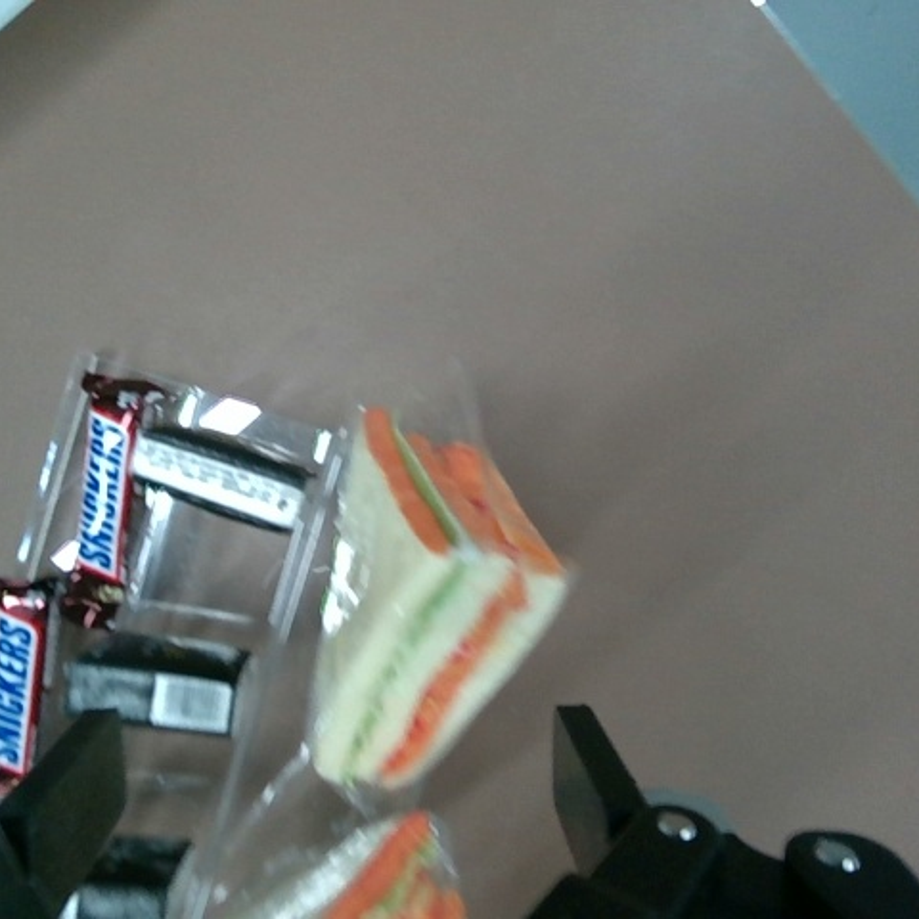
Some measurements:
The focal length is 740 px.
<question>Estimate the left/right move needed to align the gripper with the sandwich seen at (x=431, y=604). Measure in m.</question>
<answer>That's 0.021 meters to the right.</answer>
